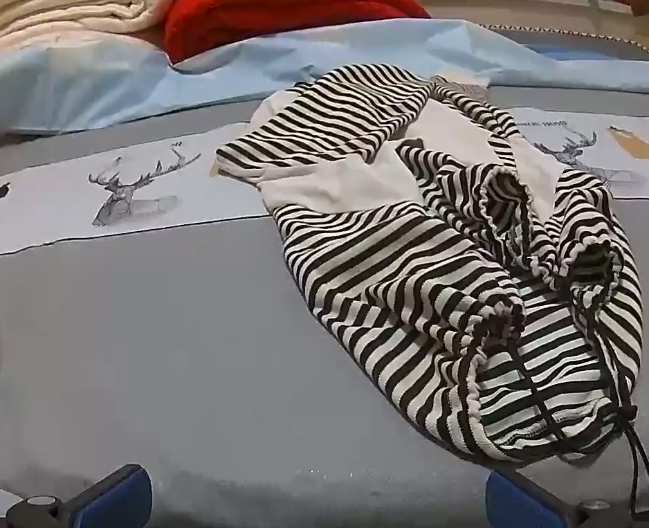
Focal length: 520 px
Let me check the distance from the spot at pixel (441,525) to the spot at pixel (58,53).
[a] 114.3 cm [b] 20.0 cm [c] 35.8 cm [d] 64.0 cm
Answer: a
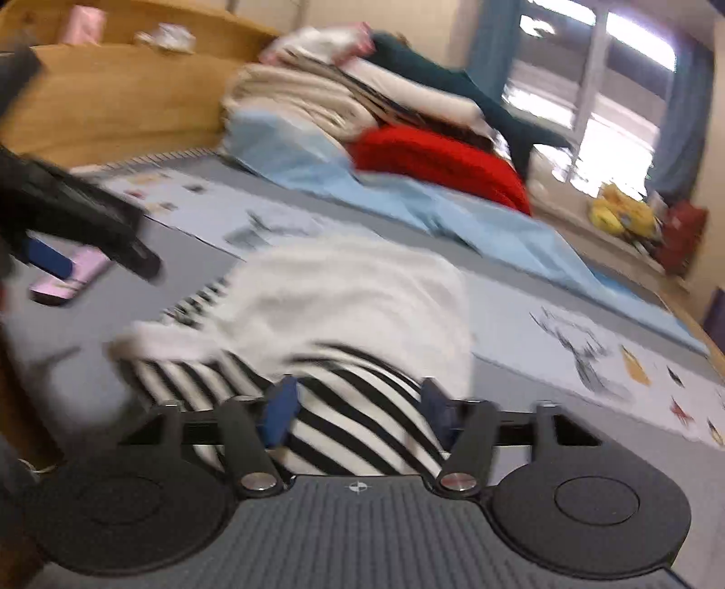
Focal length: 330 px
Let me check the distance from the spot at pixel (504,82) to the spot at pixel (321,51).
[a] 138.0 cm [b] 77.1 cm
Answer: a
